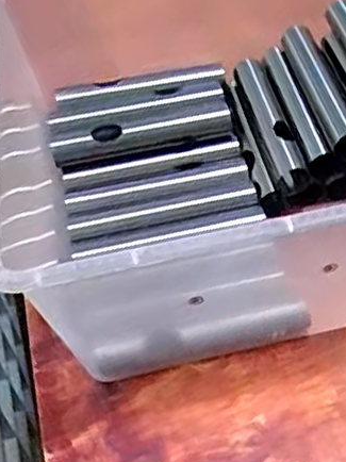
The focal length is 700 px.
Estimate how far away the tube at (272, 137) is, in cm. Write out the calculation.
Endpoints: (242, 61), (299, 194)
Real span ≈ 11.5 cm
Span in pixels = √((299 - 242)² + (194 - 61)²) = 145 px
Distance = focal length × real span / span in pixels = 700 × 11.5 / 145 = 55.5 cm
